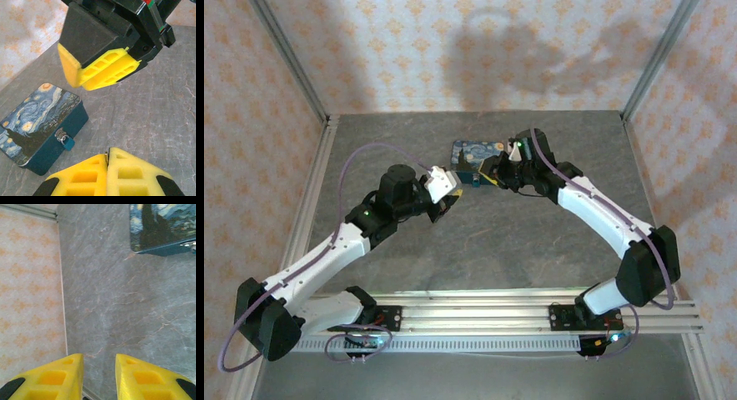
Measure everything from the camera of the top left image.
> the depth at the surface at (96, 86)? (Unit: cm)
17.0
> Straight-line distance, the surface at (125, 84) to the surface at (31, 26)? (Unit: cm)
41.3
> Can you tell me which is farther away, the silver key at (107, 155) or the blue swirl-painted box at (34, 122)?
blue swirl-painted box
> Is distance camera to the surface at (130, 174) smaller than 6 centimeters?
no
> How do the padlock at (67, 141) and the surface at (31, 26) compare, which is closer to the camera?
padlock at (67, 141)
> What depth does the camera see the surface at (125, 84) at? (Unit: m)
0.453
